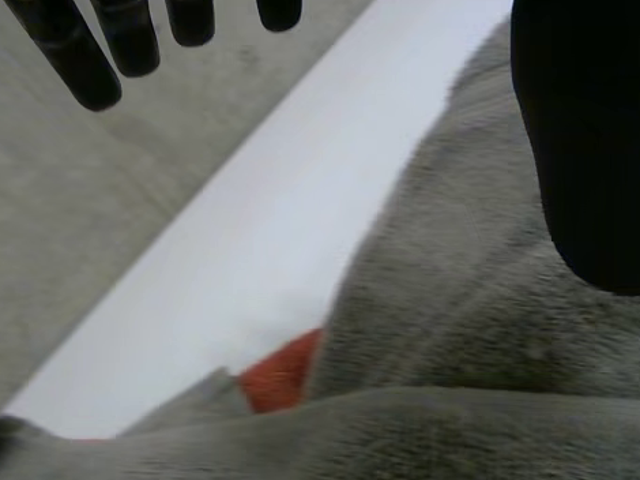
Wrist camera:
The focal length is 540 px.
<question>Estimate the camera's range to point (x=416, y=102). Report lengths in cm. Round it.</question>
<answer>It's 47 centimetres away.</answer>
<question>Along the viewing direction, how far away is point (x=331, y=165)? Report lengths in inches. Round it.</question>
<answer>It's 19 inches away.</answer>
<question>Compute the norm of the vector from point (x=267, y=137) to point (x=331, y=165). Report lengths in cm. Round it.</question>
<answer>Roughly 18 centimetres in a straight line.</answer>
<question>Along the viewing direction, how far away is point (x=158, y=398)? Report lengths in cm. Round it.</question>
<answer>38 centimetres or so.</answer>
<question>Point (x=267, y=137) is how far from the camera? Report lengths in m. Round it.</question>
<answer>Around 0.63 metres.</answer>
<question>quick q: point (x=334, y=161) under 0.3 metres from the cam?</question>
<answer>Nope</answer>
